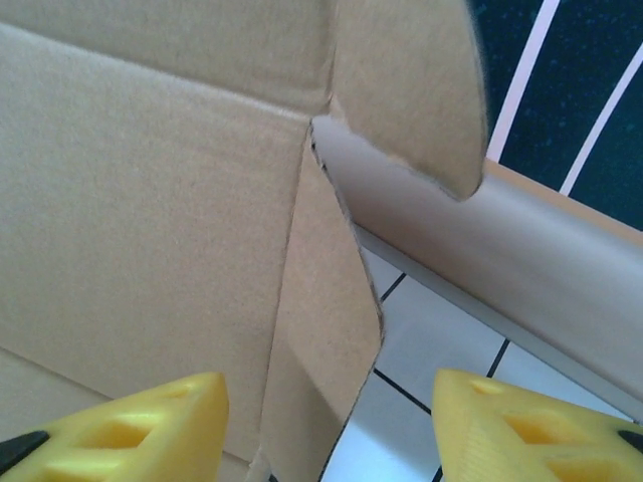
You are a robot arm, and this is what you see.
[INFO] measured depth of the spot at pixel (353, 171): 38.7 centimeters
[INFO] measured depth of the spot at pixel (437, 205): 34.8 centimeters
[INFO] measured depth of the spot at pixel (50, 416): 23.4 centimeters
[INFO] measured depth of the spot at pixel (518, 124): 27.5 centimeters
[INFO] measured depth of the spot at pixel (508, 53): 25.7 centimeters
[INFO] measured depth of the spot at pixel (593, 116): 24.6 centimeters
